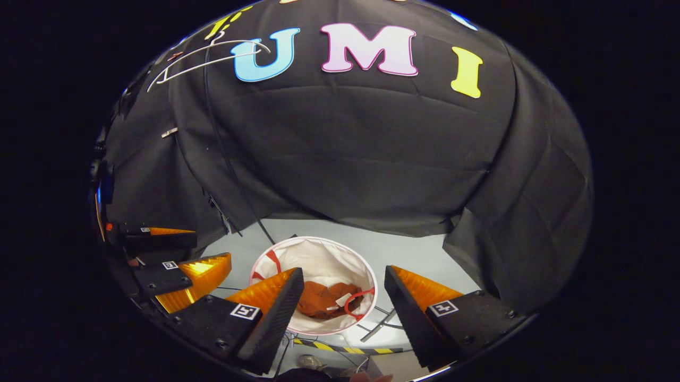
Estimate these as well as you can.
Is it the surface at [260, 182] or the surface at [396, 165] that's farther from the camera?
the surface at [260, 182]

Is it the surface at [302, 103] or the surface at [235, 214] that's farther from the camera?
the surface at [235, 214]

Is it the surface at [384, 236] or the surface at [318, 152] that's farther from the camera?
the surface at [384, 236]

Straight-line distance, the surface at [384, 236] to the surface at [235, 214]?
around 104.1 centimeters

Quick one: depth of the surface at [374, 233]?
around 113.3 centimeters

